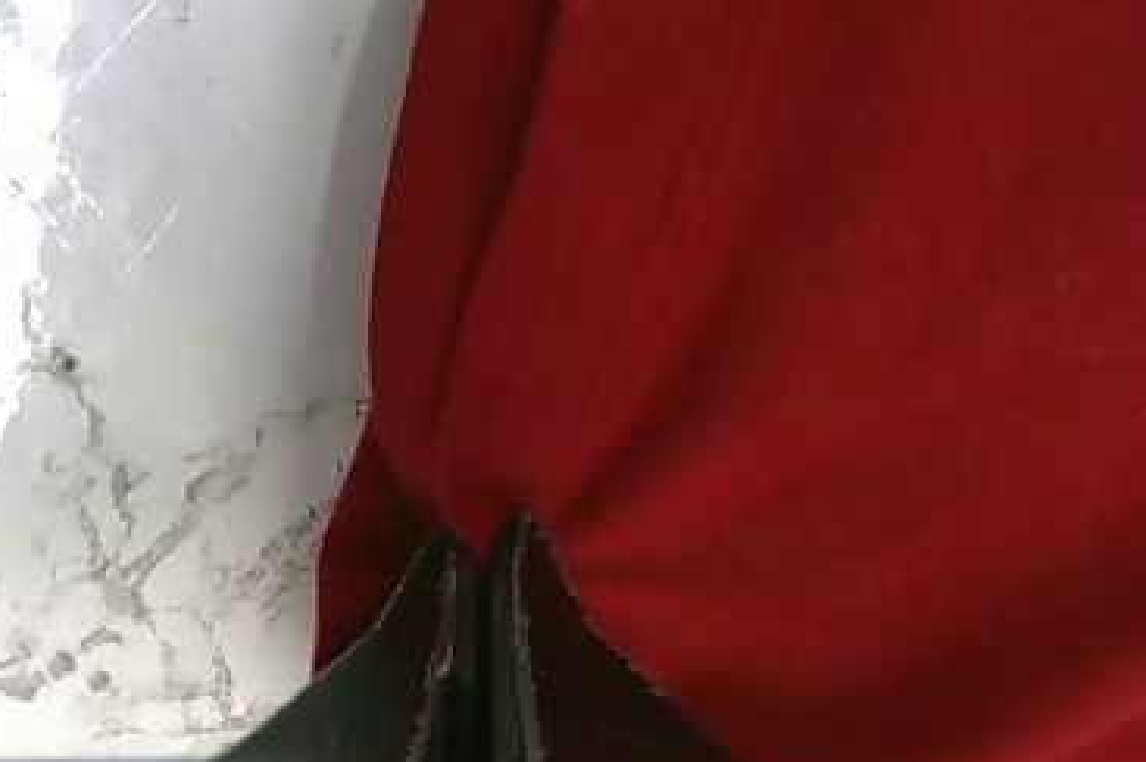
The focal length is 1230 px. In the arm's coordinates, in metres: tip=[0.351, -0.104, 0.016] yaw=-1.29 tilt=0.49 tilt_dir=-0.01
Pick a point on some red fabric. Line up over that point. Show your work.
Red fabric: at (935, 195)
Going straight down, the gripper lands at: (484, 554)
Gap right in the image ≈ 0.050 m
Gap up in the image ≈ 0.044 m
Image right, in the arm's axes = (cos(yaw), sin(yaw)) = (cos(-1.29), sin(-1.29)) = (0.277, -0.961)
Image up, in the arm's axes = (-sin(yaw), cos(yaw)) = (0.961, 0.277)
Move = gap right × image right + gap up × image up = 0.050 × (0.277, -0.961) + 0.044 × (0.961, 0.277) = (0.056, -0.036) m
Target = tip + move = (0.351, -0.104) + (0.056, -0.036) = (0.407, -0.140) m
Length of the move = √(0.056² + (-0.036)²) = 0.067 m
Lined up to begin with (within 0.02 m)? 0.067 ≥ 0.02, so no
